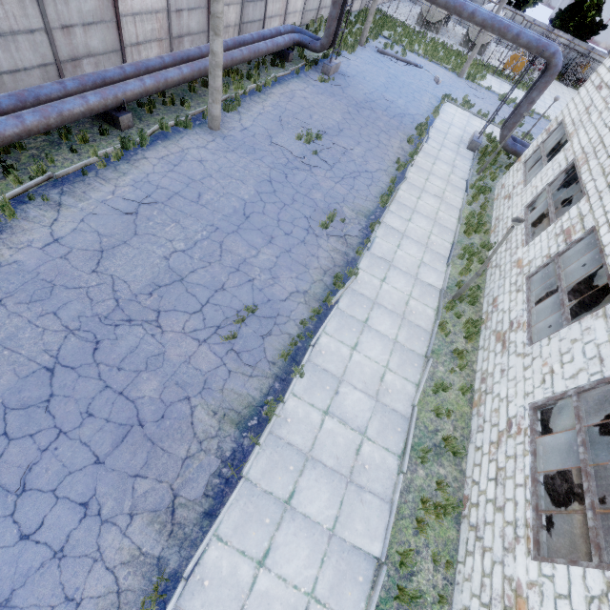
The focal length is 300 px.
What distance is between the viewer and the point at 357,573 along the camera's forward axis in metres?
5.67

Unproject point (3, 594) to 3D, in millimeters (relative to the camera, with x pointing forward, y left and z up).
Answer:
(4441, 4393, -4212)

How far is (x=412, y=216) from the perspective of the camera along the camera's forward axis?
508 inches

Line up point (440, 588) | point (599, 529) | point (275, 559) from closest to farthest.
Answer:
point (599, 529), point (275, 559), point (440, 588)

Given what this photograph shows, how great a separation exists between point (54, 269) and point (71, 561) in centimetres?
607

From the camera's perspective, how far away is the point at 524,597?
470 cm

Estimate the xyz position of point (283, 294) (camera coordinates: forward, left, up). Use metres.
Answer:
(8.81, 0.62, 0.29)

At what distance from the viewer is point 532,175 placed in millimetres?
15703

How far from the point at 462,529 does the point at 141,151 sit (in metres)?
14.3

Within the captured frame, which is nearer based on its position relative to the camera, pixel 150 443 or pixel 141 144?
pixel 150 443

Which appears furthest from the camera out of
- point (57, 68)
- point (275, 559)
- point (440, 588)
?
point (57, 68)

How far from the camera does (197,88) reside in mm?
14203

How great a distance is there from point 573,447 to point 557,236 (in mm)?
5824

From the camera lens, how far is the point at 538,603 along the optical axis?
14.7ft

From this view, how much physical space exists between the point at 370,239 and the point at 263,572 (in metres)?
9.44

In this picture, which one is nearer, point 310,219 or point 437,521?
point 437,521

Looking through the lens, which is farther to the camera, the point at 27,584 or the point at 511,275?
the point at 511,275

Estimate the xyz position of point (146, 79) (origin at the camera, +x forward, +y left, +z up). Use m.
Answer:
(10.98, 5.72, 8.12)

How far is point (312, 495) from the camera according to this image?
6.18 meters

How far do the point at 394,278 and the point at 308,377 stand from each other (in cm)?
493

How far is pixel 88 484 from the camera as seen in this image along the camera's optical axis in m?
5.36

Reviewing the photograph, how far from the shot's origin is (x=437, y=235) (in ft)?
41.3

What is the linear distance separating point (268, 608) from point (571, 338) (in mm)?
7764
